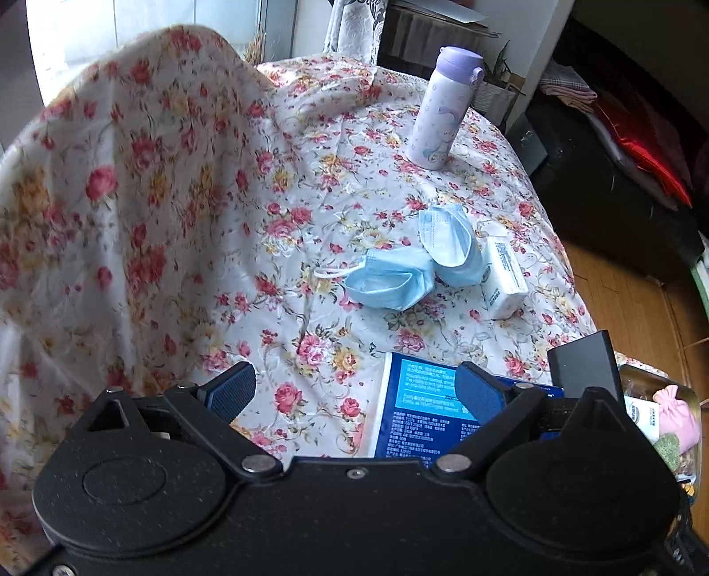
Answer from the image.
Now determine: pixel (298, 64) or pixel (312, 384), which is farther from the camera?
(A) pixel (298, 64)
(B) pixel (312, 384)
(A) pixel (298, 64)
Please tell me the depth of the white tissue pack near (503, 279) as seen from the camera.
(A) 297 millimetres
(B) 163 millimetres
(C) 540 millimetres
(A) 297 millimetres
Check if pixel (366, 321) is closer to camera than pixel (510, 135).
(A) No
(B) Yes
(B) Yes
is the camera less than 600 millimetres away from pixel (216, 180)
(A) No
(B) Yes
(B) Yes
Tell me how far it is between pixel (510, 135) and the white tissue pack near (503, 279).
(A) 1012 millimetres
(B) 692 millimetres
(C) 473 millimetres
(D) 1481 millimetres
(A) 1012 millimetres
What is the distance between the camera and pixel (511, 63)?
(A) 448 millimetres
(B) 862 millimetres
(B) 862 millimetres
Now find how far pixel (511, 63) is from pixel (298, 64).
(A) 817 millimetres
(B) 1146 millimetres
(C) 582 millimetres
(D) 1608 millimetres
(A) 817 millimetres
